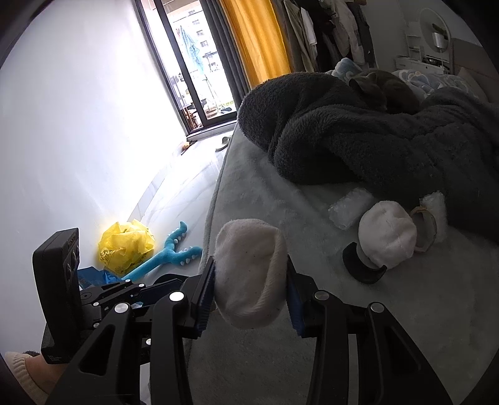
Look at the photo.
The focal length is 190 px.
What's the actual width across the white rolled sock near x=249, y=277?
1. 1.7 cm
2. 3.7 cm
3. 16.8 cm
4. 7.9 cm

2

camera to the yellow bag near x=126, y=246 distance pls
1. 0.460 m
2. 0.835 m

2

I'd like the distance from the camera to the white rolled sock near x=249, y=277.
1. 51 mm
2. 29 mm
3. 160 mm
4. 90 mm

4

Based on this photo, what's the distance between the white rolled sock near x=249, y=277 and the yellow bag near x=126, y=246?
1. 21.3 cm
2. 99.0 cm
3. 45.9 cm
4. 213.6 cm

2

